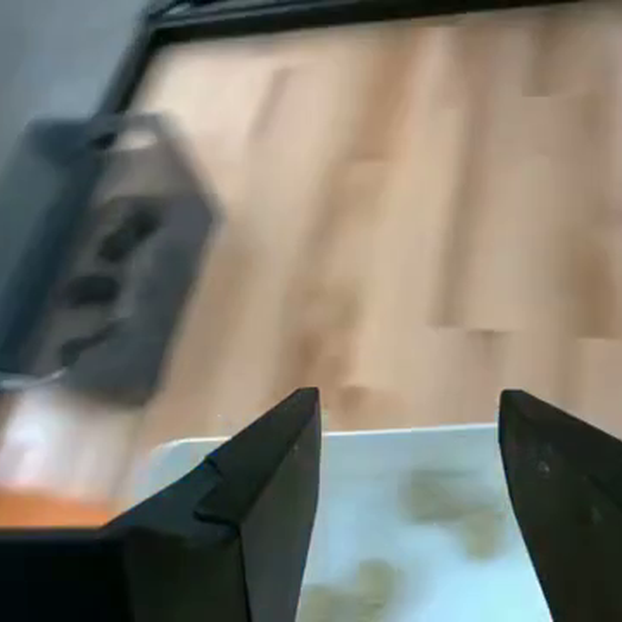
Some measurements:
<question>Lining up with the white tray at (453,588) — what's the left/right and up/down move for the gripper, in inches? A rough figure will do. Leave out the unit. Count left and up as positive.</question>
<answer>(-1, -6)</answer>
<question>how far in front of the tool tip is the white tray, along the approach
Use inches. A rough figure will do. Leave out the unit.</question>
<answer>5</answer>
